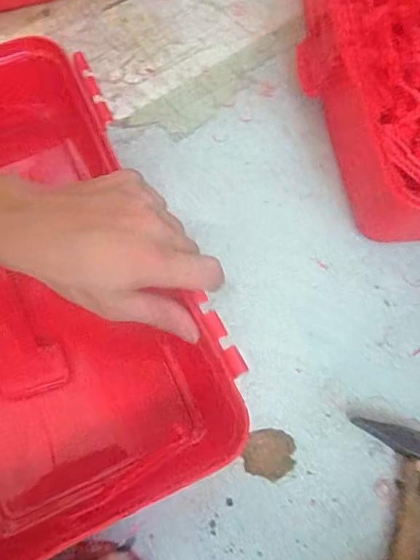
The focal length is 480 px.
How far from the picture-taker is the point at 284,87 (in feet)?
1.543

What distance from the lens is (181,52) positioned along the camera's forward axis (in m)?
0.473

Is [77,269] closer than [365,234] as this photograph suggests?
Yes

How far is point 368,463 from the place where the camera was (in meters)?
0.360

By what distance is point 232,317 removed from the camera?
1.266ft

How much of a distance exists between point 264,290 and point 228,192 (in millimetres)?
97

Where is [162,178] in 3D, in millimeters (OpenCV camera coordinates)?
(-45, -92, 430)

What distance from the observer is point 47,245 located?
27.0 cm

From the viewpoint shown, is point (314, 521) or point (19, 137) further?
point (19, 137)

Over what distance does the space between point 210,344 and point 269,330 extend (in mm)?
100

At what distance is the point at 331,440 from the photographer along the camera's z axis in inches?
14.32

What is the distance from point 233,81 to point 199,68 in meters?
0.036

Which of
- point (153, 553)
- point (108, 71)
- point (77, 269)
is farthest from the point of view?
point (108, 71)

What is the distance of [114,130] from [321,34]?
0.199m

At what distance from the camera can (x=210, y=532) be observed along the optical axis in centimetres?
33.5

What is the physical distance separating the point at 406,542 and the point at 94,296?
10.58 inches

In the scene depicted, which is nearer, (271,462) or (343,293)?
(271,462)

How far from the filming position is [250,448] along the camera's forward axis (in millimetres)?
356

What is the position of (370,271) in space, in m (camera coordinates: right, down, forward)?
(0.134, -0.008, 0.414)

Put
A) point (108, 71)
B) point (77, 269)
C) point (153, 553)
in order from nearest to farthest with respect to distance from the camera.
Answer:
point (77, 269) < point (153, 553) < point (108, 71)

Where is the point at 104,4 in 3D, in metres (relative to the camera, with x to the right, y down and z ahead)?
(-0.111, -0.285, 0.487)

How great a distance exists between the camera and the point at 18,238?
26.6 cm

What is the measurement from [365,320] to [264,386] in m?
0.101
